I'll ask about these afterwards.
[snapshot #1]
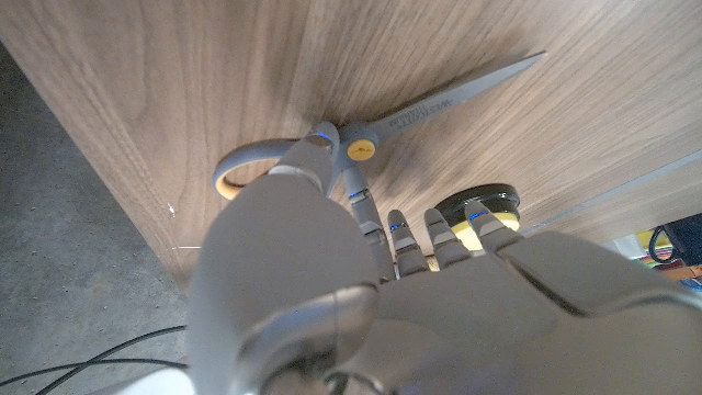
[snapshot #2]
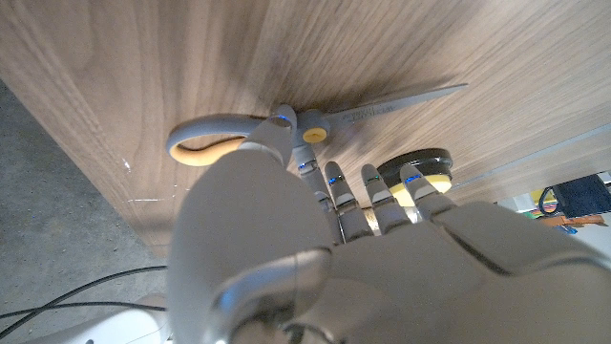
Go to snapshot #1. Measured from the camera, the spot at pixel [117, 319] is 24.9 in away.
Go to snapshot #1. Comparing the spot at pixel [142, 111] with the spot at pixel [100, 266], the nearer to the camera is the spot at pixel [142, 111].
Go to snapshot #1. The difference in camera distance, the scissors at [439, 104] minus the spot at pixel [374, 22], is 1.2 in.
